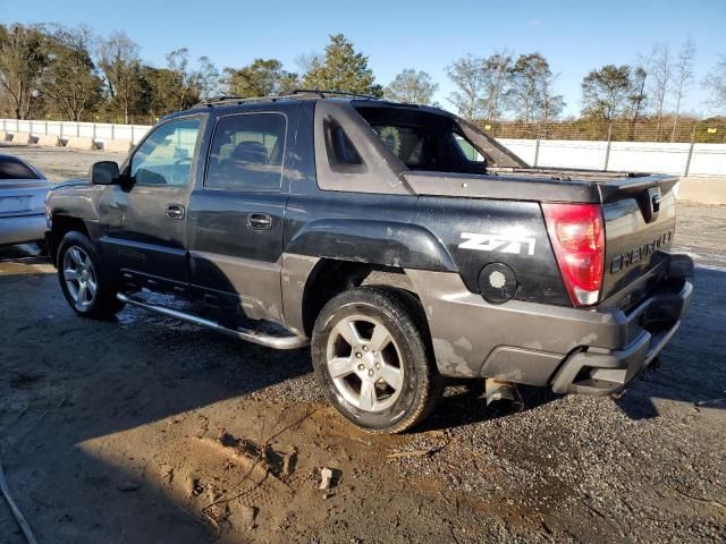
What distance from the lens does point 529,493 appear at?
271cm

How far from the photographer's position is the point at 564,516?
2.55 m

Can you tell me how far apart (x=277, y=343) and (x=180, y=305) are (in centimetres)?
245

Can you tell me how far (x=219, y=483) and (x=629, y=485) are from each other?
2062mm

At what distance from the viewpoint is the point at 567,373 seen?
103 inches

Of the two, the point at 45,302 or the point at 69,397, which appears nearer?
the point at 69,397

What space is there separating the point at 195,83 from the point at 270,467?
60104 mm

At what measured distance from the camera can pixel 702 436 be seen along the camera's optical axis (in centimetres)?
328

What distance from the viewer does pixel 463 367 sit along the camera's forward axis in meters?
2.86

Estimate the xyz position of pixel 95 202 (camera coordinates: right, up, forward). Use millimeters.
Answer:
(-2395, 625, 4953)

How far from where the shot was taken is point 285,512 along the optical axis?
255 centimetres

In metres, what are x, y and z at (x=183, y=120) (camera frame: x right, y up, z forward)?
(-1.43, 1.20, 4.38)

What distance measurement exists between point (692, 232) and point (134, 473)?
11449 mm

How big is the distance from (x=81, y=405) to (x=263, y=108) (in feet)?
7.56

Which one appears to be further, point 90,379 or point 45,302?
point 45,302

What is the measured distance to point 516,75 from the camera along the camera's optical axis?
43.1m

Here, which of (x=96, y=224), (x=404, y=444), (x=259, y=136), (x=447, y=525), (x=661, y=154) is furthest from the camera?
(x=661, y=154)

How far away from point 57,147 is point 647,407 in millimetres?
43156

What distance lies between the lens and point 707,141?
24125 mm

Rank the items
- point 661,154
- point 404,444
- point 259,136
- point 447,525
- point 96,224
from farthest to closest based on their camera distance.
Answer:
point 661,154 > point 96,224 > point 259,136 > point 404,444 > point 447,525

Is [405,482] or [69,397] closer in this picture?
[405,482]

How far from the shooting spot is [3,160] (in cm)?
786

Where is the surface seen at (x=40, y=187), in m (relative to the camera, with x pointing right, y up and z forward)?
(-4.42, 1.16, 7.57)
